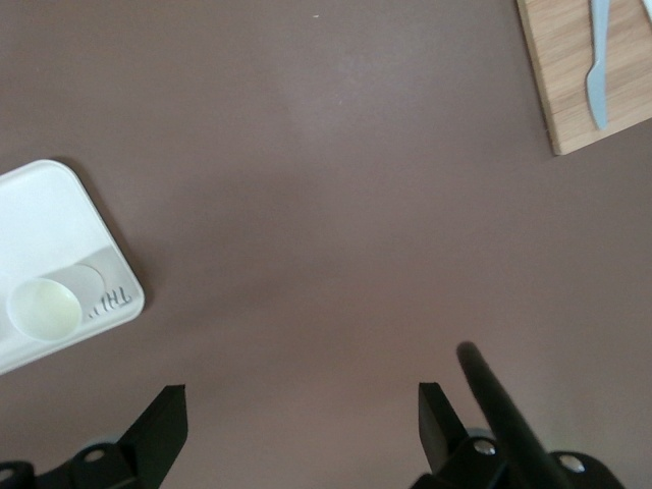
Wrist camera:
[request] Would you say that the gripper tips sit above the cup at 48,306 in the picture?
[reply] no
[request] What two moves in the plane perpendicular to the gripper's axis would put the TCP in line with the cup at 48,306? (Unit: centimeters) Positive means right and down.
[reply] [-30.9, 4.2]
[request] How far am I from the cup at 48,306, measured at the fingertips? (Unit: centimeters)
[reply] 42.3
